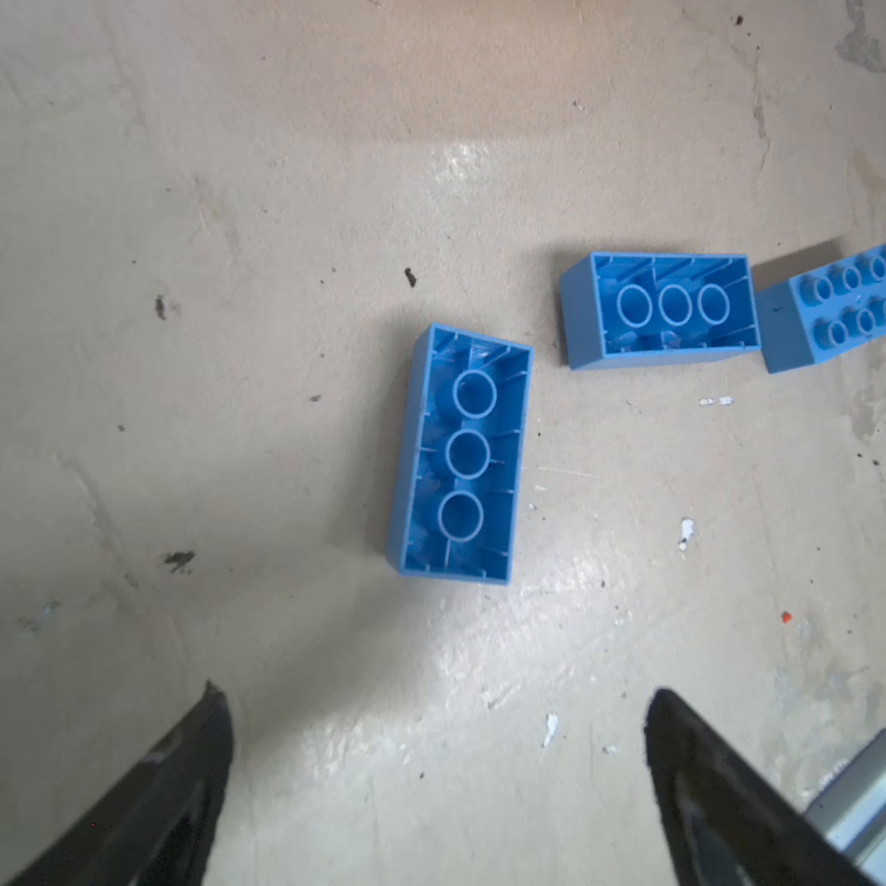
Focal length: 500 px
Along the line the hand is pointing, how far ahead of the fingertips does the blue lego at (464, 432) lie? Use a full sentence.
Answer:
In the pointing direction, the distance still to close between the jaws and the blue lego at (464, 432) is 0.061 meters.
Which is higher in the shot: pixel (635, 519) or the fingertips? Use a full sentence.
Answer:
In the shot, pixel (635, 519) appears higher than the fingertips.
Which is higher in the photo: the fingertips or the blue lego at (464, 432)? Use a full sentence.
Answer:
The blue lego at (464, 432) is higher in the photo.
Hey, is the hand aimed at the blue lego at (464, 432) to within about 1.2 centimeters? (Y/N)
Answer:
N
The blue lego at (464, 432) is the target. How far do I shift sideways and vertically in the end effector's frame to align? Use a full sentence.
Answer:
The sideways and vertical offset from the gripper's axis to the blue lego at (464, 432) is 0.008 meters to the right and 0.025 meters up.
